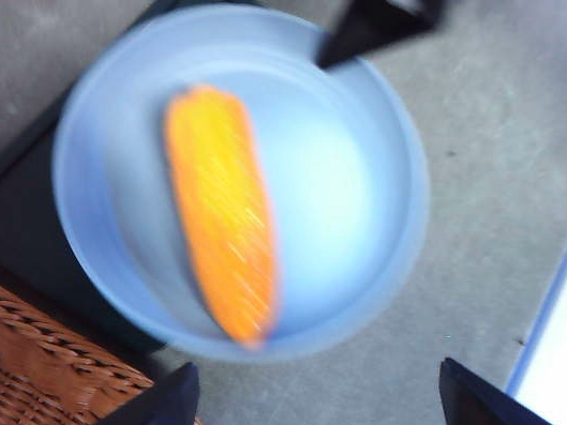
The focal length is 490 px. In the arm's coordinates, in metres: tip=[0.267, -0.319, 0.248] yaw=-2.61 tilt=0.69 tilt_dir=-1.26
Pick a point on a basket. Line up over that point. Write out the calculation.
Basket: at (24, 396)
Spot straight below the gripper: (266, 398)
Error right in the picture ≈ -0.146 m
Error up in the picture ≈ 0.001 m
Picture right, in the arm's axes = (cos(yaw), sin(yaw)) = (cos(-2.61), sin(-2.61)) = (-0.862, -0.507)
Picture up, in the arm's axes = (-sin(yaw), cos(yaw)) = (0.507, -0.862)
Move = error right × picture right + error up × picture up = -0.146 × (-0.862, -0.507) + 0.001 × (0.507, -0.862) = (0.126, 0.073) m
New position = tip + move = (0.267, -0.319) + (0.126, 0.073) = (0.393, -0.246) m
Length of the move = √(0.126² + 0.073²) = 0.146 m
Lined up already (within 0.02 m)? 0.146 ≥ 0.02, so no
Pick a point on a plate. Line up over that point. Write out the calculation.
Plate: at (377, 192)
Spot straight below the gripper: (266, 398)
Error right in the picture ≈ 0.065 m
Error up in the picture ≈ 0.128 m
Picture right, in the arm's axes = (cos(yaw), sin(yaw)) = (cos(-2.61), sin(-2.61)) = (-0.862, -0.507)
Picture up, in the arm's axes = (-sin(yaw), cos(yaw)) = (0.507, -0.862)
Move = error right × picture right + error up × picture up = 0.065 × (-0.862, -0.507) + 0.128 × (0.507, -0.862) = (0.009, -0.143) m
New position = tip + move = (0.267, -0.319) + (0.009, -0.143) = (0.276, -0.462) m
Length of the move = √(0.009² + (-0.143)²) = 0.143 m
Lined up already (within 0.02 m)? 0.143 ≥ 0.02, so no
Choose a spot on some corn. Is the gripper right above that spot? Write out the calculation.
Corn: at (221, 225)
Spot straight below the gripper: (266, 398)
Error right in the picture ≈ -0.033 m
Error up in the picture ≈ 0.080 m
Picture right, in the arm's axes = (cos(yaw), sin(yaw)) = (cos(-2.61), sin(-2.61)) = (-0.862, -0.507)
Picture up, in the arm's axes = (-sin(yaw), cos(yaw)) = (0.507, -0.862)
Move = error right × picture right + error up × picture up = -0.033 × (-0.862, -0.507) + 0.080 × (0.507, -0.862) = (0.069, -0.052) m
New position = tip + move = (0.267, -0.319) + (0.069, -0.052) = (0.336, -0.371) m
Length of the move = √(0.069² + (-0.052)²) = 0.086 m
Lined up (within 0.02 m)? 0.086 ≥ 0.02, so no
